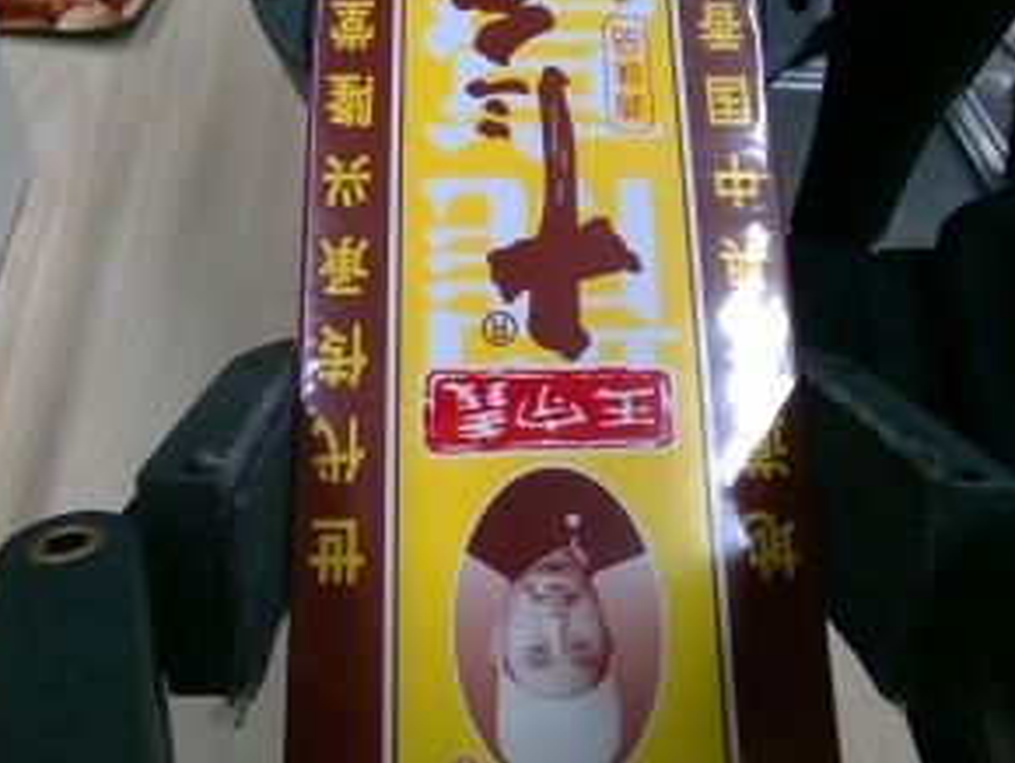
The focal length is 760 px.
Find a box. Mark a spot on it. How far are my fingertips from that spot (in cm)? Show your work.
Where the fingertips would meet: at (537, 397), depth ≈ 11.4 cm
Box: at (558, 596), depth ≈ 7.9 cm
Forward = object depth - fingertip depth = 7.9 - 11.4 = -3.5 cm
Right of the fingertips ≈ -0.1 cm
Down from the fingertips ≈ 1.8 cm
Straight-line distance = sqrt(forward^2 + right^2 + down^2) = sqrt((-3.5)^2 + (-0.1)^2 + 1.8^2) = 3.9 cm
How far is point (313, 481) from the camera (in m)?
0.081
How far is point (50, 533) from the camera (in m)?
0.064
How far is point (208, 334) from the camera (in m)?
0.216
